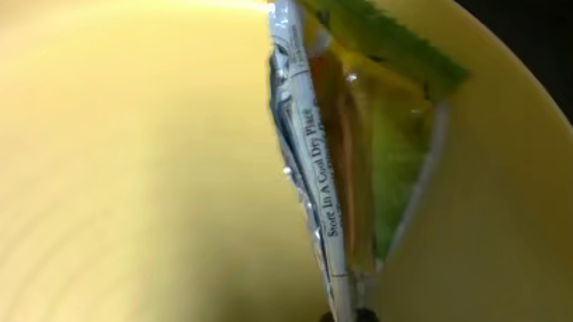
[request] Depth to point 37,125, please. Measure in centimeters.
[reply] Somewhere near 10.4 cm.
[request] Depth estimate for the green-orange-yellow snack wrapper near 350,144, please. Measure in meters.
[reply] The camera is 0.101 m from the green-orange-yellow snack wrapper near 350,144.
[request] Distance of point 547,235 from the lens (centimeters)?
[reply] It's roughly 9.4 cm from the lens.
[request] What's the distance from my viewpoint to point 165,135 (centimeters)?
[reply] It's 10.6 cm away.
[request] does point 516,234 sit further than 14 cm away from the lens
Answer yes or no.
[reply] No.
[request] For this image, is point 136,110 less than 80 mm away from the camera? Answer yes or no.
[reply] No.
